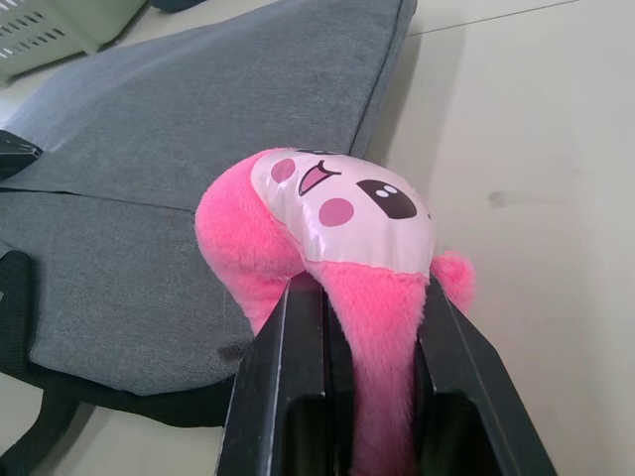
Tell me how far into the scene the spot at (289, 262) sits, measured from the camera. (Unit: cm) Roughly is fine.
9
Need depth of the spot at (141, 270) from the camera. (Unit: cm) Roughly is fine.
14
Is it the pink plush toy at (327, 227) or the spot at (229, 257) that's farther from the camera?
spot at (229, 257)
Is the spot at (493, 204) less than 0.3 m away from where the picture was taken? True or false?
True.
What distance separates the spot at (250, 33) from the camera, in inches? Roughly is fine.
8
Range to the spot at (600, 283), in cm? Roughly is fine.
12
